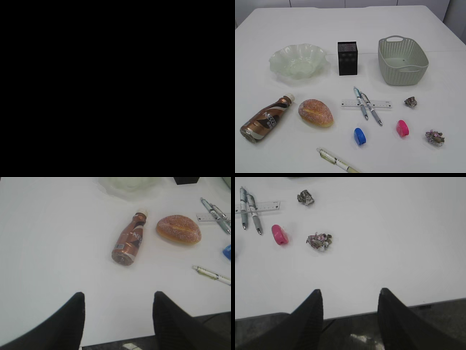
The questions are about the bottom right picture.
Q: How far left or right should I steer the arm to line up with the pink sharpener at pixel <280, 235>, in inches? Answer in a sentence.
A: I need to move sideways to line up with the pink sharpener at pixel <280, 235>, and the move is 5.3 in left.
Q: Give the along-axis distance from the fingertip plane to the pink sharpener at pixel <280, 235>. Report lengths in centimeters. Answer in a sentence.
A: The along-axis distance from the fingertips to the pink sharpener at pixel <280, 235> works out to 25.1 cm.
